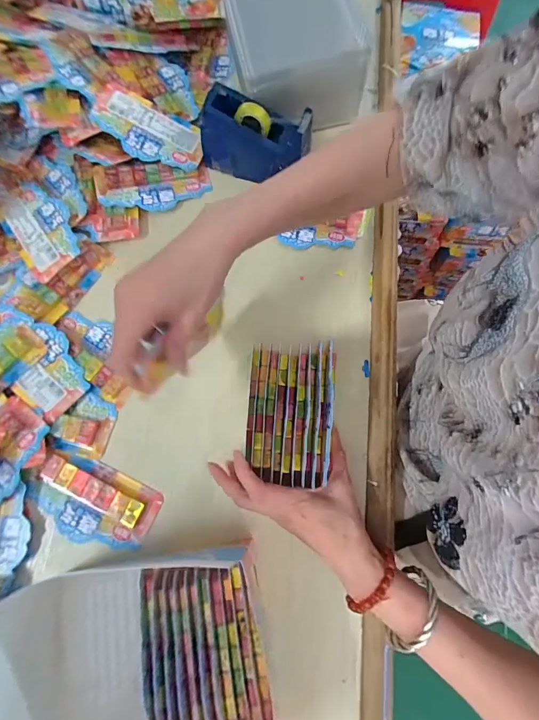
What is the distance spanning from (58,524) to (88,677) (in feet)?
0.463

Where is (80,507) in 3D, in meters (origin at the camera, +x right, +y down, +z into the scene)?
(-0.203, 0.159, 0.392)

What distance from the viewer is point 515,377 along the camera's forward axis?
0.711 ft

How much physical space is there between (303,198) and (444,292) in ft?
2.458

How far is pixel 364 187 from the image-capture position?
0.989 ft

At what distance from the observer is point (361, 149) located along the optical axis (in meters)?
0.294

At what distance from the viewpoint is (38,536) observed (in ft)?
1.262

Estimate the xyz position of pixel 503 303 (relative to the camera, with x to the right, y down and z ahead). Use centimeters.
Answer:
(16.3, -3.9, 25.2)

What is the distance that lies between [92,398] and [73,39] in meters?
0.483

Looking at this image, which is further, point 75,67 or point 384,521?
point 75,67

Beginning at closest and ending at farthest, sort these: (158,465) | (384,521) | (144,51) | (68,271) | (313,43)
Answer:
(384,521)
(158,465)
(68,271)
(144,51)
(313,43)

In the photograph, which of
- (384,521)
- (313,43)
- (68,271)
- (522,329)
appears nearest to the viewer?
(522,329)

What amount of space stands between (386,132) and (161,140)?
12.60 inches

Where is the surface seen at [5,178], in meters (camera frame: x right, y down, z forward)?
(-0.355, -0.243, 0.488)

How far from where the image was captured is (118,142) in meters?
0.473

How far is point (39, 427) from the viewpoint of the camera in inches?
15.72

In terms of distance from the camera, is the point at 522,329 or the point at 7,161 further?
the point at 7,161

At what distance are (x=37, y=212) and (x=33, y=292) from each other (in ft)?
0.357

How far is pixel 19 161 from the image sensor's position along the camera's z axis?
1.599 feet

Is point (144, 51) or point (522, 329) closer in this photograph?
point (522, 329)

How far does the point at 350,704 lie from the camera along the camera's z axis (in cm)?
33.7

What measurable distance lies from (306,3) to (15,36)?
1.373 feet

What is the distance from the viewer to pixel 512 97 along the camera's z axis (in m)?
0.218
